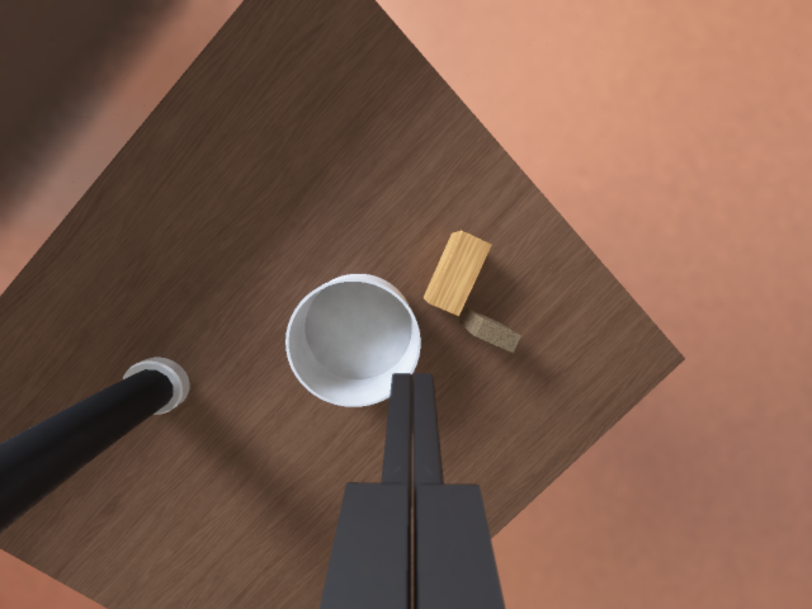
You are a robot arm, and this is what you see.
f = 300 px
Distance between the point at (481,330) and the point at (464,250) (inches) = 4.6
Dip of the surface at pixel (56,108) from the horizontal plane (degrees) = 90
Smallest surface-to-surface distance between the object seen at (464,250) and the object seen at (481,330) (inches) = 1.0
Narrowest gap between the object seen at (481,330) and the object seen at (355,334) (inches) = 3.0
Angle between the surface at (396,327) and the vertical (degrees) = 90
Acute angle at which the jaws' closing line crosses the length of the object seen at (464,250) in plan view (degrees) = 66
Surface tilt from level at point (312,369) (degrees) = 90
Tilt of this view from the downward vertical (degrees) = 11
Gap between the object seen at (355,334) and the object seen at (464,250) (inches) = 1.0
